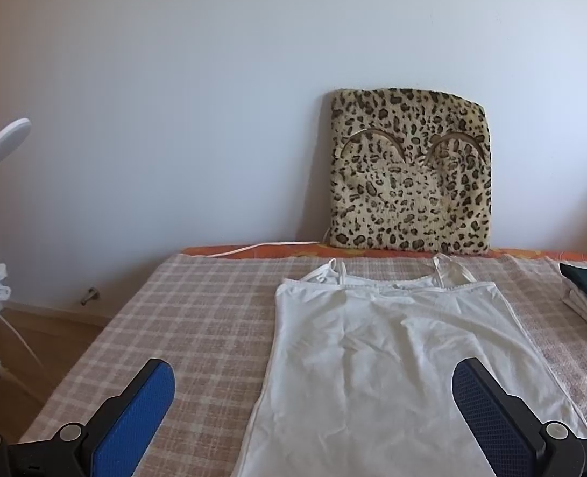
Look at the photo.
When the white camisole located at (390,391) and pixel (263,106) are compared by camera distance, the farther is pixel (263,106).
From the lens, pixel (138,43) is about 695 mm away.
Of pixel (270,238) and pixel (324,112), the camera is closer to pixel (324,112).
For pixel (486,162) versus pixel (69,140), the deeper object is pixel (69,140).
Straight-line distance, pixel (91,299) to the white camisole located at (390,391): 1086 mm.
